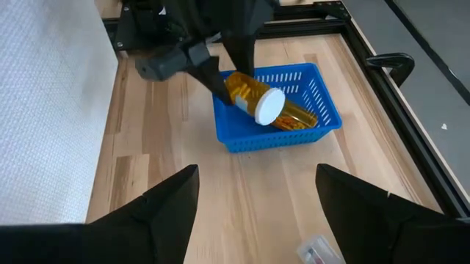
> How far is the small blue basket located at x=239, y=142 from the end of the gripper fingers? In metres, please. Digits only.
0.187
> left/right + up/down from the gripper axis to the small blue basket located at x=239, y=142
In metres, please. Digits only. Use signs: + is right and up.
[-0.012, -0.059]
